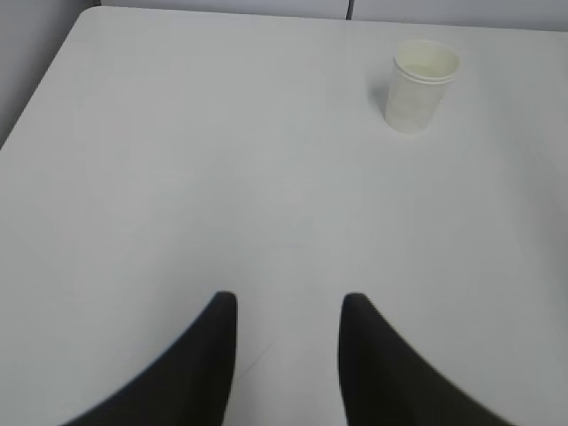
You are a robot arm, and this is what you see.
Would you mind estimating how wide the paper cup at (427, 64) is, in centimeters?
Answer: around 5.8 cm
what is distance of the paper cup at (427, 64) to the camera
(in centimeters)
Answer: around 49.4 cm
